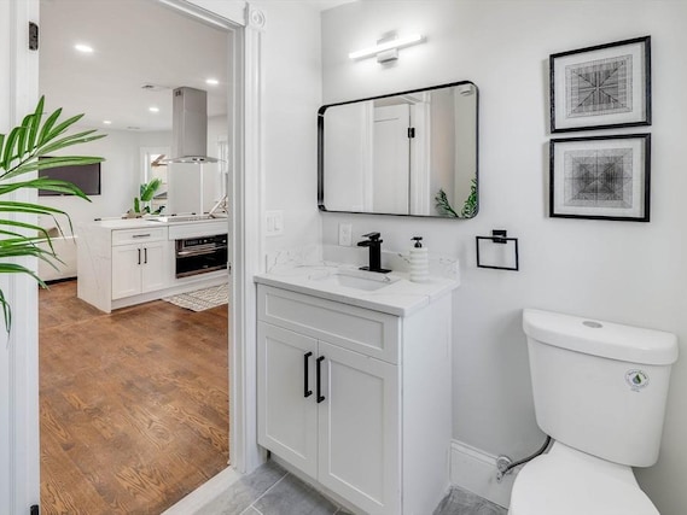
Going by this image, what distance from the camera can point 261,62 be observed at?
1.84 m

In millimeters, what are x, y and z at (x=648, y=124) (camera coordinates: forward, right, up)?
(1326, 1017, 442)

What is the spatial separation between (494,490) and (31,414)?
1.73 m

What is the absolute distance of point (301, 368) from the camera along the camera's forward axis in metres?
1.74

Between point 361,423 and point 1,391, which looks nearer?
point 1,391

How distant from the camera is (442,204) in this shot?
180cm

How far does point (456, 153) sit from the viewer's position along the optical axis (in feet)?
5.73

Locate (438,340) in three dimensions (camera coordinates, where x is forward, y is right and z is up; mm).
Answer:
(1694, 402, -349)

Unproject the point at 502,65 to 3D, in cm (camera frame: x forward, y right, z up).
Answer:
(162, 64, 77)

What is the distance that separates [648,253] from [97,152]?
809cm

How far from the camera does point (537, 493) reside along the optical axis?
117 centimetres

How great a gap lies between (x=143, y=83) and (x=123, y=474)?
13.2 feet

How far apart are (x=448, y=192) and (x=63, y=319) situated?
165 inches

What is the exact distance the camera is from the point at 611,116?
139 centimetres

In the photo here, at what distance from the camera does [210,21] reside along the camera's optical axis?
5.56 feet

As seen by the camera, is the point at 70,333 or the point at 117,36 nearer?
the point at 117,36

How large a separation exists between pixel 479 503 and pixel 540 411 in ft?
1.88

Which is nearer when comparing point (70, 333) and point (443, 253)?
point (443, 253)

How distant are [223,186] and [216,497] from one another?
232 inches

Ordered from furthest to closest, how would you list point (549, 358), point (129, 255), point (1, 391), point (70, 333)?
point (129, 255), point (70, 333), point (549, 358), point (1, 391)

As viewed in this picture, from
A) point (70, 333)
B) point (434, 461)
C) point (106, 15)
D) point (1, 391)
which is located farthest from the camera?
point (70, 333)

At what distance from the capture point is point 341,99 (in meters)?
2.14

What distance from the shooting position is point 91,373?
9.77ft
